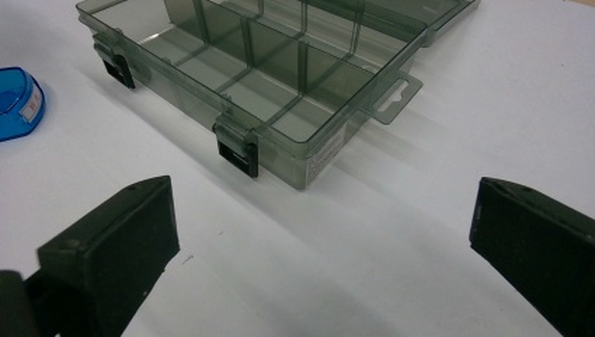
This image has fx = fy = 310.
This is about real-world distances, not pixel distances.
dist the spot at pixel column 313, row 187 to the spot at pixel column 388, row 212	1.6 inches
the spot at pixel column 511, row 124 vs the spot at pixel column 156, row 301 nearer	The spot at pixel column 156, row 301
spatial distance the spot at pixel column 511, row 124 to the spot at pixel column 439, row 235	4.0 inches
farther item, the spot at pixel column 439, row 235 vs the spot at pixel column 477, row 313	The spot at pixel column 439, row 235
the spot at pixel column 402, row 28 distance to camera	7.9 inches
depth to the spot at pixel column 313, row 187	6.6 inches
